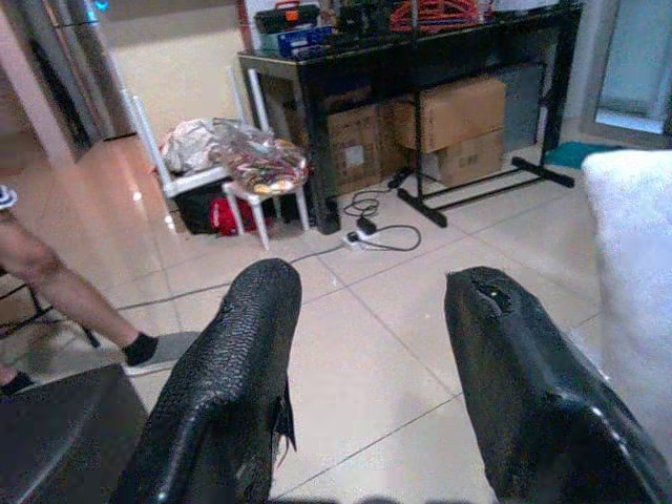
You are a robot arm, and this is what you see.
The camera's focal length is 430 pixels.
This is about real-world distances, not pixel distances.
> Q: distance between pixel (261, 251) and pixel (277, 187)?
approximately 283 millimetres
> how far away is pixel (225, 140) from the camera in this shot
approximately 1677 millimetres
> For this image, determine the depth of pixel (229, 306).
approximately 74 millimetres
> Compared to pixel (637, 204), how much farther from the lens is pixel (277, 187)?
approximately 1246 millimetres
> Pixel (434, 422) vs pixel (492, 481): is the first one farther from the camera? Write 1 for yes and 0 for no.
1
